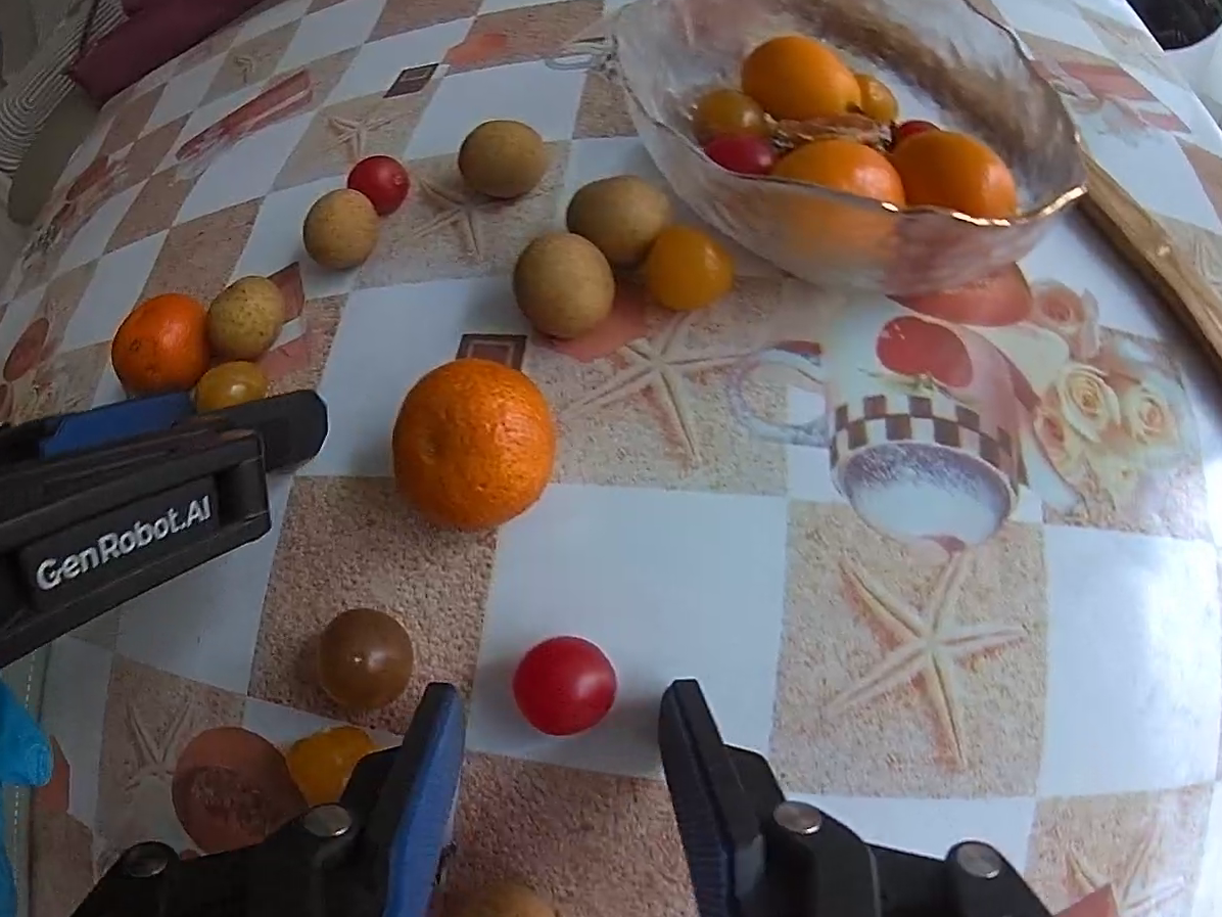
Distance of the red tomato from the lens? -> 11.7 cm.
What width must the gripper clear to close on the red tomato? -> 2.0 cm.
